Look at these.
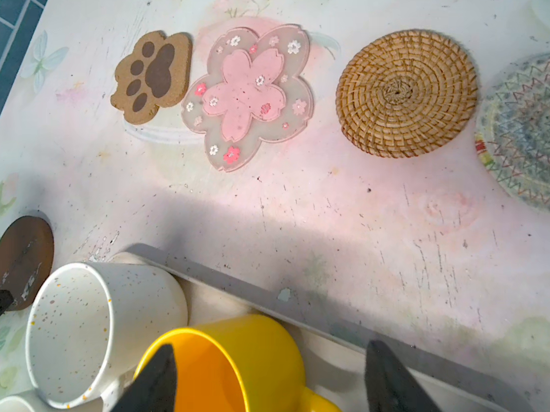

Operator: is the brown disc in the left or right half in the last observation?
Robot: left
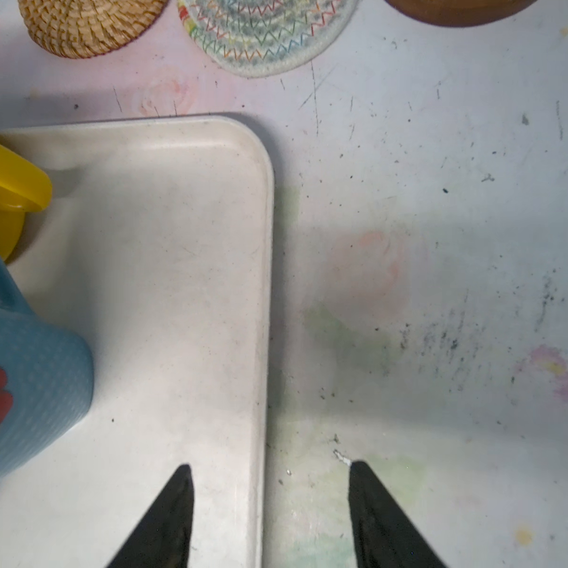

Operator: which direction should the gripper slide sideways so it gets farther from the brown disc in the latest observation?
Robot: right
